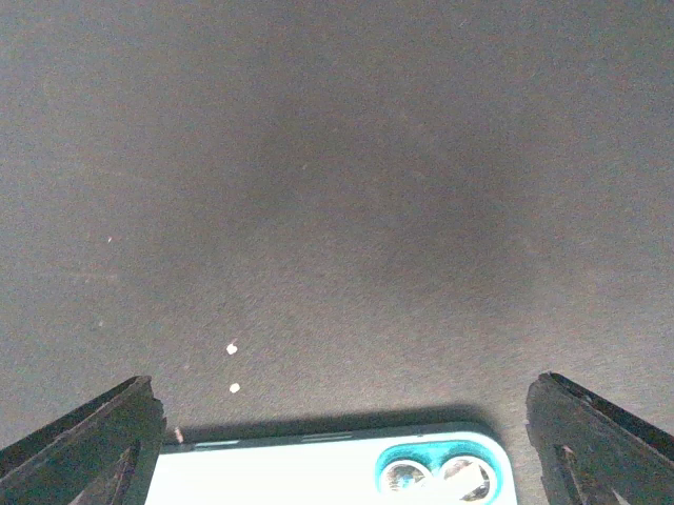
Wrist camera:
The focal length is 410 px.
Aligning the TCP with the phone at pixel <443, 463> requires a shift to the right.
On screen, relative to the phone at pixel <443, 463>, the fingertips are higher.
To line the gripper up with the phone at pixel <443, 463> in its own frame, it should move 3.1 centimeters right and 4.2 centimeters down.
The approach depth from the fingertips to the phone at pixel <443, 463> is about 1.5 centimeters.
